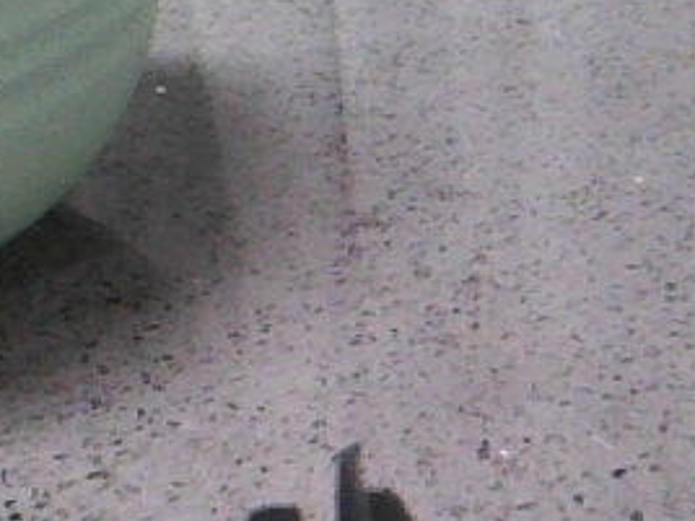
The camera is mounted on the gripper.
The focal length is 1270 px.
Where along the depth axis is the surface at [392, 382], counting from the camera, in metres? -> ~0.254 metres
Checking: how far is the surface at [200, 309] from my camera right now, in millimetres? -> ~281 millimetres
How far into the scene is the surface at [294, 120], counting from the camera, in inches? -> ~14.3 inches
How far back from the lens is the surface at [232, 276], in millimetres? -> ~293 millimetres
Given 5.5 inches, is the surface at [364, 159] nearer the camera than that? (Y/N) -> N
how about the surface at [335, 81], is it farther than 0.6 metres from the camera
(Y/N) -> N
